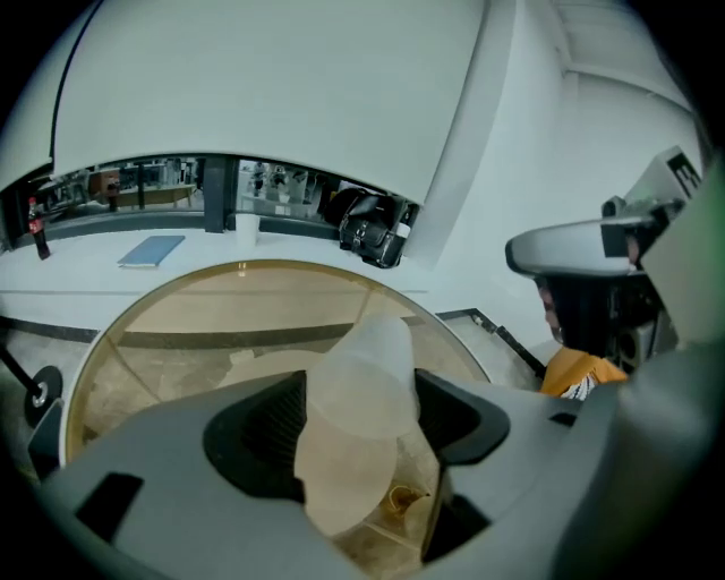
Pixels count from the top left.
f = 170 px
From the viewpoint of this photo, the surface at 218,202 is 469mm away.
The camera sees the surface at 340,273 at a depth of 418mm.
Subtracting the depth of the surface at 273,279 from that of the surface at 363,242 gives 314mm.
The vector from the surface at 376,242 to the surface at 340,273 has a length of 290mm.
The surface at 349,261 is at a depth of 674mm.
